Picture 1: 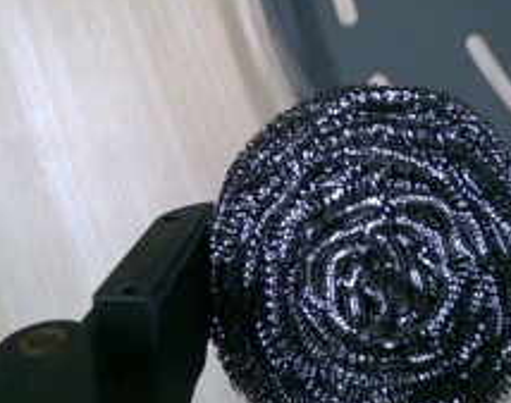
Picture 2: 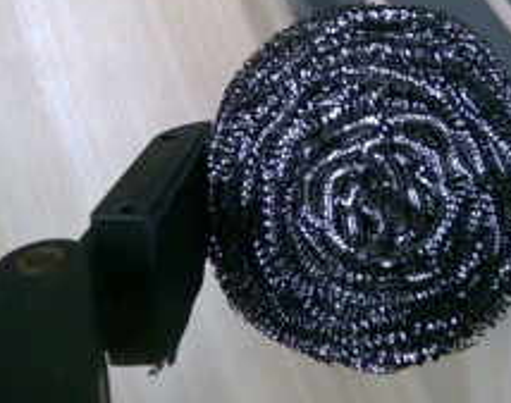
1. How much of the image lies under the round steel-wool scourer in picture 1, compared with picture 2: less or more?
less
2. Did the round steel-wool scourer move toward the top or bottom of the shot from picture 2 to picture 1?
bottom
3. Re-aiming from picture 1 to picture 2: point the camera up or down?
down
